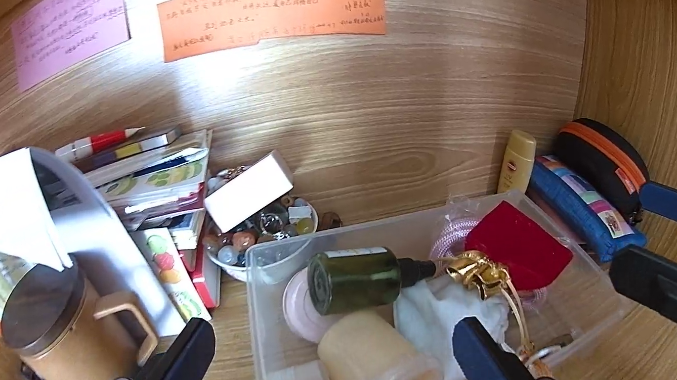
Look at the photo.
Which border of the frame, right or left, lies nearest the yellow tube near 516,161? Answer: Right
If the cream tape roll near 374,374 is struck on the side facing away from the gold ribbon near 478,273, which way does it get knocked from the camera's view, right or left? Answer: Right
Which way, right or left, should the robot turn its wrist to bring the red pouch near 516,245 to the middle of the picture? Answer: Right
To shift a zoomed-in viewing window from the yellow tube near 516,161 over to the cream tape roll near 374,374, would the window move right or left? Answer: Left
